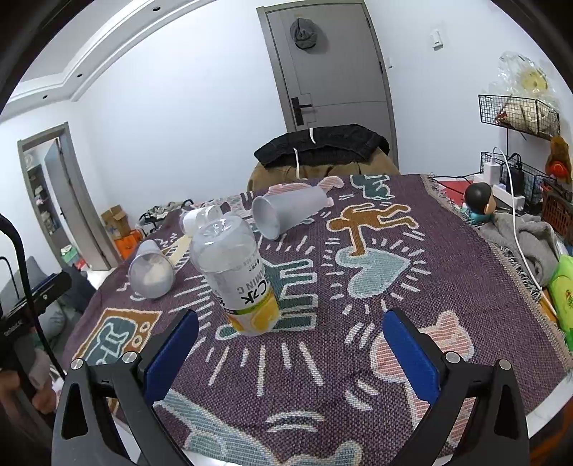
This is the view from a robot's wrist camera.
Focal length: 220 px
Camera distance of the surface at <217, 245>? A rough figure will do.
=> approximately 18 cm
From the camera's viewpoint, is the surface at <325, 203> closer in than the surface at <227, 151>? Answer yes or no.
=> yes
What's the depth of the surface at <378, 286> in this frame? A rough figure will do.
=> approximately 26 cm
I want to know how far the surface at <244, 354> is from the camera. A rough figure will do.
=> approximately 22 cm
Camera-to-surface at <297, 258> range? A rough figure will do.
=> approximately 35 cm
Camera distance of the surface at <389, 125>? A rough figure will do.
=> approximately 145 cm
